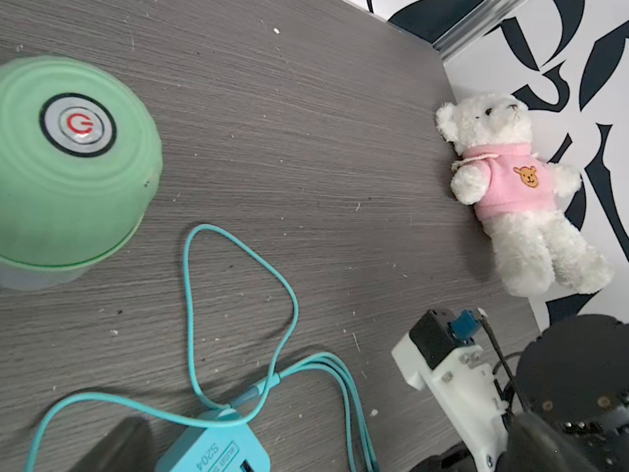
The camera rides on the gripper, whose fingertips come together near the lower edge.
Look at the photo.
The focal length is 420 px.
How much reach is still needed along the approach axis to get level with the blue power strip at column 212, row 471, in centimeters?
8.9 cm
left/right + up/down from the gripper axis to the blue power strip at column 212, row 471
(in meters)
Left by 0.063 m; down by 0.151 m
